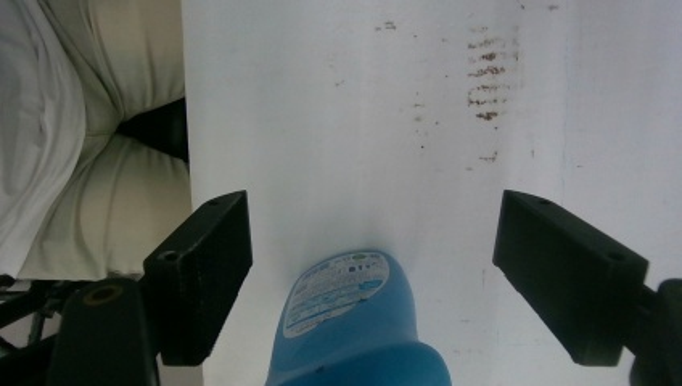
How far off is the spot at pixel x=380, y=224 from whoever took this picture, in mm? 283
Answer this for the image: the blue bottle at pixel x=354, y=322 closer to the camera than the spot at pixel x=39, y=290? Yes.
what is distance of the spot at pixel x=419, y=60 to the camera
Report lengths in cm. 27.1
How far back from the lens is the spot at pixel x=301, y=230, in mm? 285
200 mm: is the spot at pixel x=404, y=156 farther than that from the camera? Yes.
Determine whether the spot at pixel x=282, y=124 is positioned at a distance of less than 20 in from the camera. Yes.
